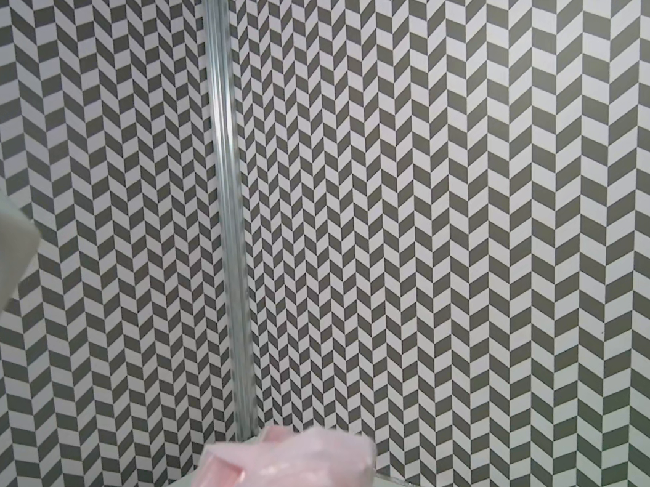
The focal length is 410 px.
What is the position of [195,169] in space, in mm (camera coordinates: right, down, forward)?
(-227, -119, 736)

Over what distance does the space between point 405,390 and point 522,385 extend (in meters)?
0.160

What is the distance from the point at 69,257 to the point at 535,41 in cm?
63.0

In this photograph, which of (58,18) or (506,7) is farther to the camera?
(58,18)

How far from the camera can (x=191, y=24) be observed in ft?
2.478

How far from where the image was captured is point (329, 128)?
25.52 inches

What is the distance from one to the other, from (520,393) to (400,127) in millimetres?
357

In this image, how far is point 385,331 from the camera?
604mm

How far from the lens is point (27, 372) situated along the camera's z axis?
50.7 centimetres

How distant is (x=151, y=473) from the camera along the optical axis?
621mm

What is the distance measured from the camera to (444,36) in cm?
53.9

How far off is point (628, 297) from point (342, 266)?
0.358m

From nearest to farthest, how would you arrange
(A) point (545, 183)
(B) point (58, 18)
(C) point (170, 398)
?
(A) point (545, 183)
(B) point (58, 18)
(C) point (170, 398)

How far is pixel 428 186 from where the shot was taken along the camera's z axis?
0.558m

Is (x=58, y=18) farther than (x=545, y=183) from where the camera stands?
Yes

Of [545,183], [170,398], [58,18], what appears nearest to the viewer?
[545,183]

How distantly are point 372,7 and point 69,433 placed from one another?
68.9 centimetres

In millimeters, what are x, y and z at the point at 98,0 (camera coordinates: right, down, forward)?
(-328, -327, 623)

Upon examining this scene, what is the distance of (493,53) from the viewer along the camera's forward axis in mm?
505

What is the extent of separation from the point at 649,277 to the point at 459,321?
7.99 inches

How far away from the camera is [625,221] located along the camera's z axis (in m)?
0.434

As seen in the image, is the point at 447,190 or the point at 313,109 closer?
the point at 447,190

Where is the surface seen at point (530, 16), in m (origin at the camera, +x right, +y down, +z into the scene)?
(0.227, -0.234, 0.480)
